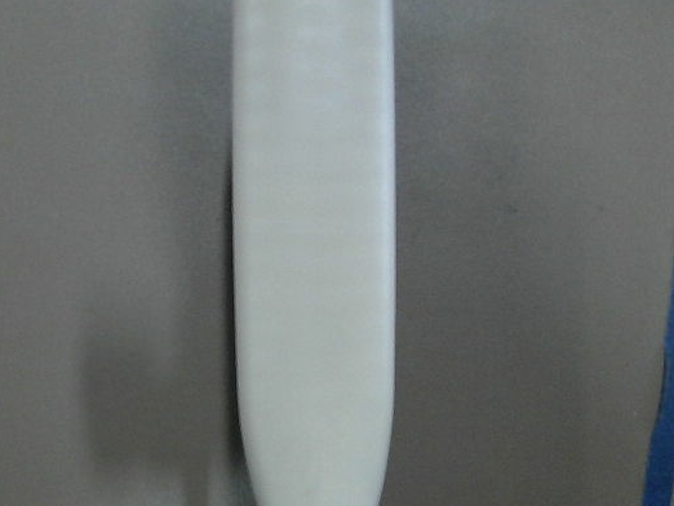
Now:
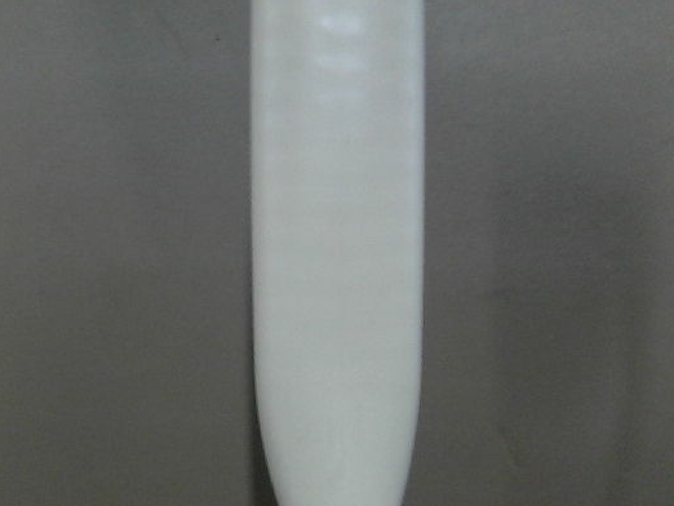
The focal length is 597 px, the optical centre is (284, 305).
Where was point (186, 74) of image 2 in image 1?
out of view
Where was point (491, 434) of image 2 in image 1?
out of view
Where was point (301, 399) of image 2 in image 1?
moved
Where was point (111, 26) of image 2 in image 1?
out of view
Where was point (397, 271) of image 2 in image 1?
moved
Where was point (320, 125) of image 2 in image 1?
moved
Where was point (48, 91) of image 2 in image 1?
out of view
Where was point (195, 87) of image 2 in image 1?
out of view
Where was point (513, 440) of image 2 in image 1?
out of view
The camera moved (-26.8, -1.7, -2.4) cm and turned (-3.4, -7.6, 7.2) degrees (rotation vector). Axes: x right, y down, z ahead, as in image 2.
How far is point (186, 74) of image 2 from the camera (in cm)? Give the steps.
Match in image 1: out of view, so can't triangulate
Estimated depth ≈ 25.5 cm
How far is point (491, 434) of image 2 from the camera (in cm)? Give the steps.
Match in image 1: out of view, so can't triangulate
Estimated depth ≈ 25.2 cm
